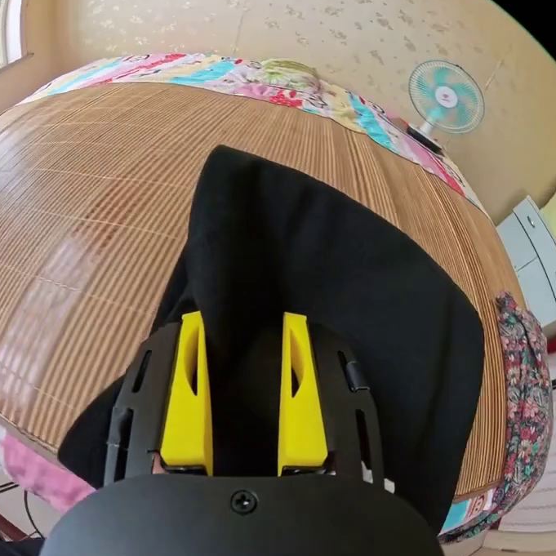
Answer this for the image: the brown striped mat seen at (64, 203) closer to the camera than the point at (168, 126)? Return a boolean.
True

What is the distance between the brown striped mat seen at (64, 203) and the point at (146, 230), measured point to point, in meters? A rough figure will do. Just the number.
0.15

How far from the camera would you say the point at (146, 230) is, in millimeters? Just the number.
221

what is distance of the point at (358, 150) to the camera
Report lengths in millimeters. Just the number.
522

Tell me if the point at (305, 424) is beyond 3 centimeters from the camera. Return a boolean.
True

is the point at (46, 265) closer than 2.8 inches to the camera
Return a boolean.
False

